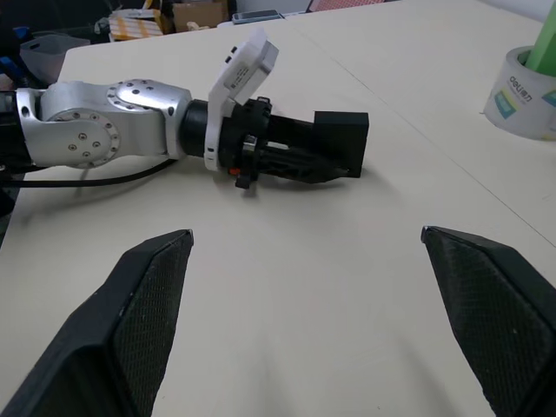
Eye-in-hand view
Q1. The surface at [95, 295] — depth (cm)? Number only.
A1. 6.4

Q2. the camera and the surface at [290, 128] more than 70 cm apart? Reply YES or NO.
A2. NO.

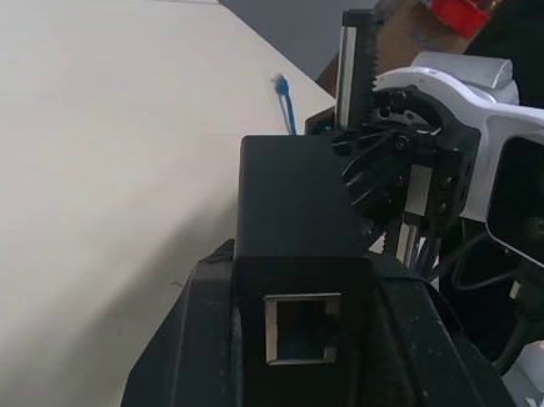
Q3. The surface at [23, 352] — depth (cm)? Number only.
A3. 16.4

Q4. the camera and the surface at [139, 295] more than 50 cm apart? Reply YES or NO.
A4. NO.

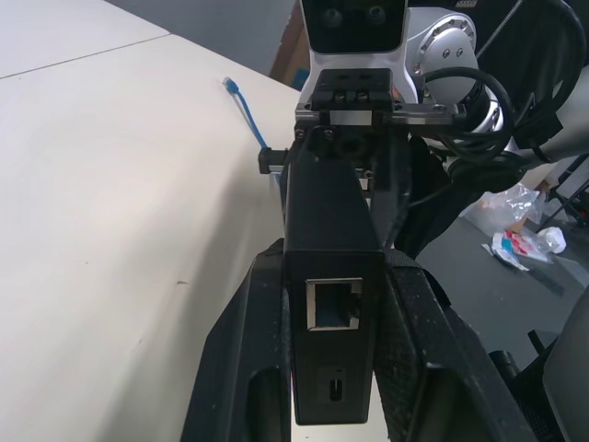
Q5. The surface at [465, 328] — depth (cm)? Number only.
A5. 6.5

Q6. the camera and the surface at [13, 395] more than 34 cm apart? Reply YES or NO.
A6. NO.

